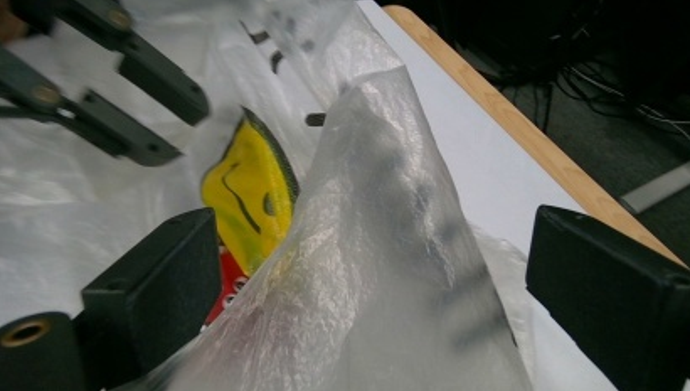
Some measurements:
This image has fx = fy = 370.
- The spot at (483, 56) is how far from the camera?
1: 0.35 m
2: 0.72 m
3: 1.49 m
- 3
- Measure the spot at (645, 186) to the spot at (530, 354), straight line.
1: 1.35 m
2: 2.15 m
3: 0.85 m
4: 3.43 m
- 1
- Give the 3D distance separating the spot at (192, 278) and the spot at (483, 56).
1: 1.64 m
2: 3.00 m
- 1
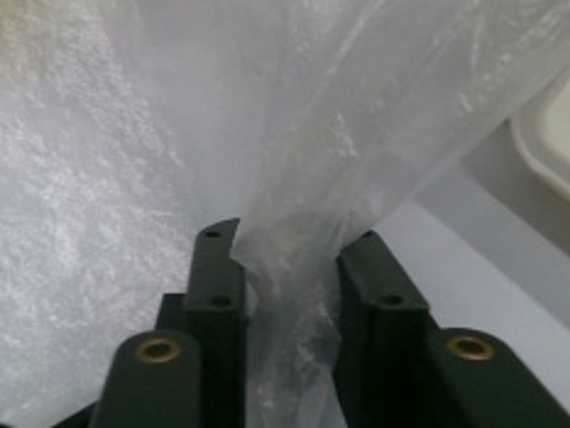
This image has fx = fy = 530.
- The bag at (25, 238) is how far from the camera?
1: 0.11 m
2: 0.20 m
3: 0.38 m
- 1
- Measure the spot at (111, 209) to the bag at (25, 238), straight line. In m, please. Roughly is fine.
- 0.02 m.
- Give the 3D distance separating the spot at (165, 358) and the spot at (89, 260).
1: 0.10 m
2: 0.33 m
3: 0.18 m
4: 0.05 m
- 4
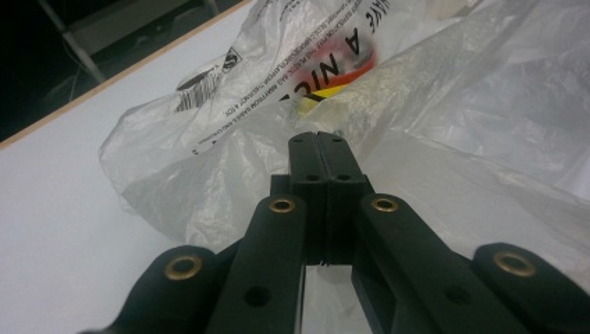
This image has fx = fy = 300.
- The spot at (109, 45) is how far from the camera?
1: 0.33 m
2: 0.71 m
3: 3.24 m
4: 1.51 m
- 4
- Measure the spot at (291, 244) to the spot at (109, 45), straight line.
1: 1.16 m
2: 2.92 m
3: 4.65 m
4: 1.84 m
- 4
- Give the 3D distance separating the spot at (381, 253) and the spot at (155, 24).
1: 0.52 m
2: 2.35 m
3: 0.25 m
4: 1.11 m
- 2
